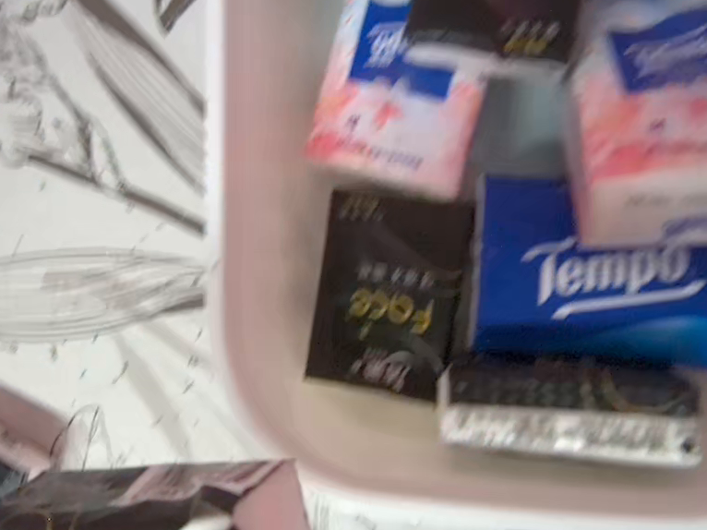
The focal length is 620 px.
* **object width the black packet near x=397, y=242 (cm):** 5
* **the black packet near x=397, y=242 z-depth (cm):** 21
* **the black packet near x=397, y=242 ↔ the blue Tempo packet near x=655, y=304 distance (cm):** 8
